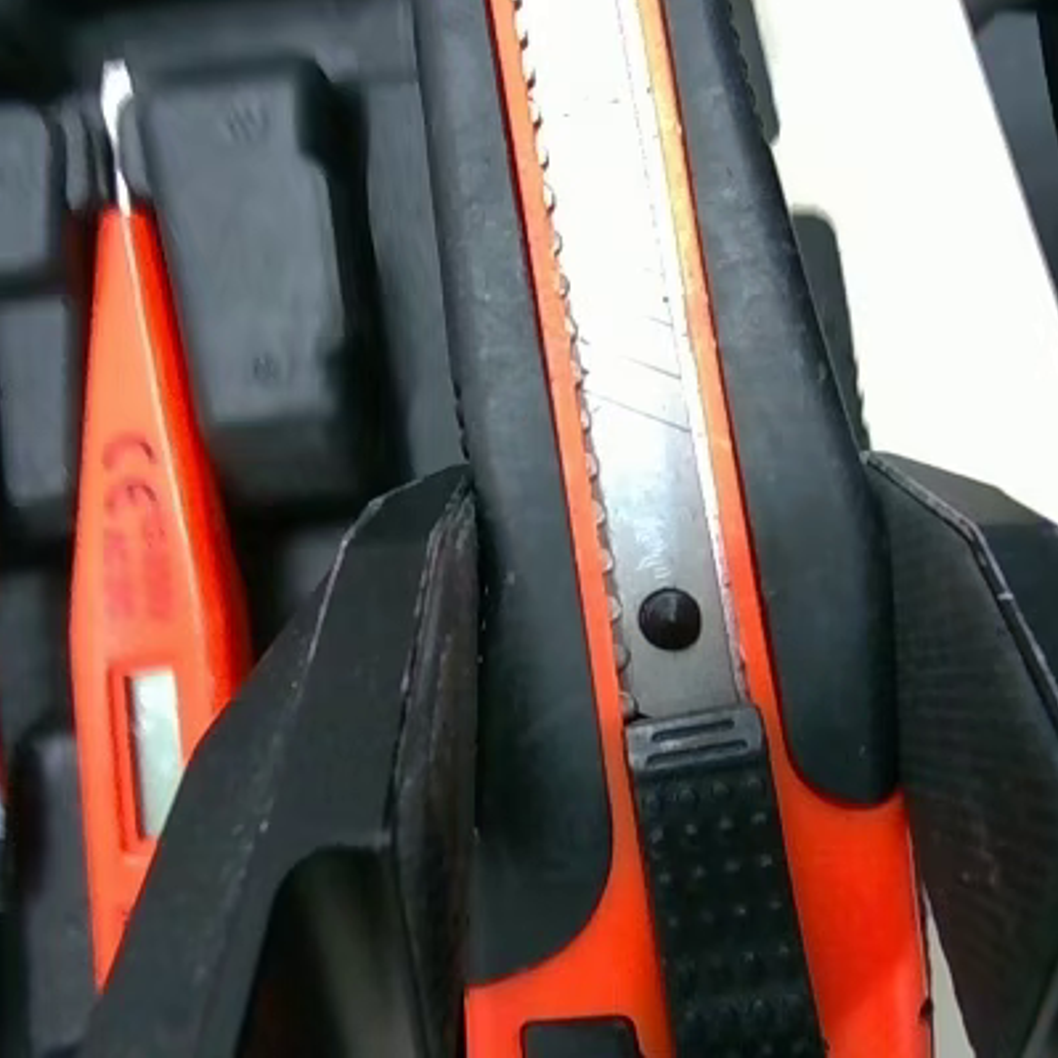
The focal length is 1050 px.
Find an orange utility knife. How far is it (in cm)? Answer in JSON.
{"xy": [693, 865], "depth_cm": 8.4}
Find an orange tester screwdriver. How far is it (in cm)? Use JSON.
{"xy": [163, 648], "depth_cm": 10.2}
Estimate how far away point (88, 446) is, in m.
0.107
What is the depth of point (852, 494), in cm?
9.0
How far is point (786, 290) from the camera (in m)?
0.097
